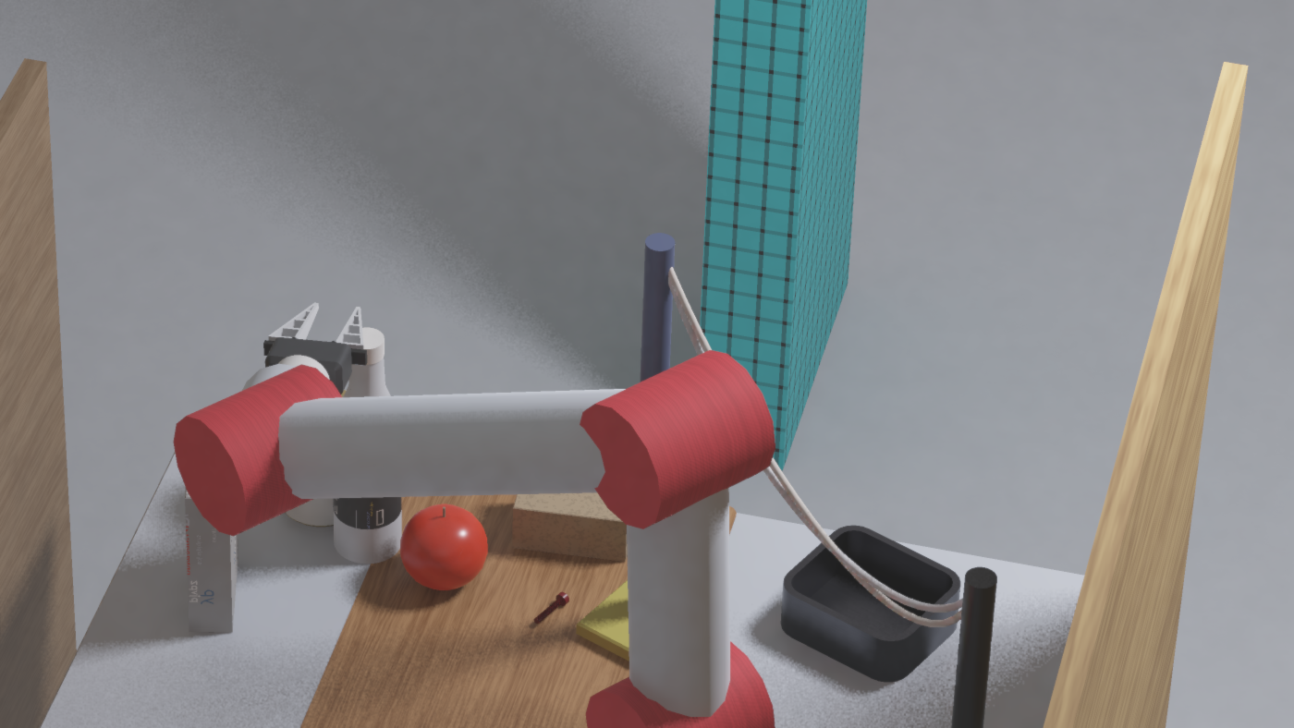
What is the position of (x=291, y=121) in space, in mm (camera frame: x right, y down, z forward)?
(-441, -301, 6568)

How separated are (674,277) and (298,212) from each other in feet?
6.906

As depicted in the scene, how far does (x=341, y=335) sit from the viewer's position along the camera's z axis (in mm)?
4419

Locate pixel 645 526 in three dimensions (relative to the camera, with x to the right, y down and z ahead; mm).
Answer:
(-1, 125, 4073)

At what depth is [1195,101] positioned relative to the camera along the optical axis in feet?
21.845

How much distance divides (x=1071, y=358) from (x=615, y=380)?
1.779 ft

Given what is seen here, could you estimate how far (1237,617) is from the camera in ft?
19.351

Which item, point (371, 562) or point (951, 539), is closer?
point (371, 562)

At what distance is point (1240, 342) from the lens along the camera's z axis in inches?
247.32

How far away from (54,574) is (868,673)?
83.2cm

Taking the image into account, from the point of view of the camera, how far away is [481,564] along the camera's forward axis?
462.2 centimetres

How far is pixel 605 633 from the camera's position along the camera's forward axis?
4583 millimetres

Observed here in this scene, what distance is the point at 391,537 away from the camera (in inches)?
183.49

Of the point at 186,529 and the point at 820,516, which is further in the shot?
the point at 820,516

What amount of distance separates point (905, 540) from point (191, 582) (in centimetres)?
158.3

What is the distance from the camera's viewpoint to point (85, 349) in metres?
6.206

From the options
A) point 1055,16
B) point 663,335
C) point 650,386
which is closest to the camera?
point 650,386
